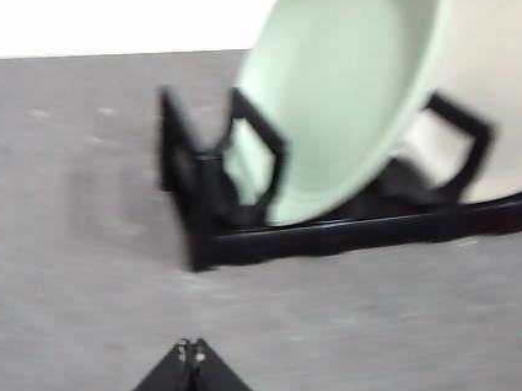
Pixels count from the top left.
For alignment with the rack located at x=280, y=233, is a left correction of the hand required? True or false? false
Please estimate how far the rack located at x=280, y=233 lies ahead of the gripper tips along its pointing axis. 214 mm
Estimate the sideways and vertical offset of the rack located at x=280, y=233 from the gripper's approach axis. right by 56 mm; down by 43 mm
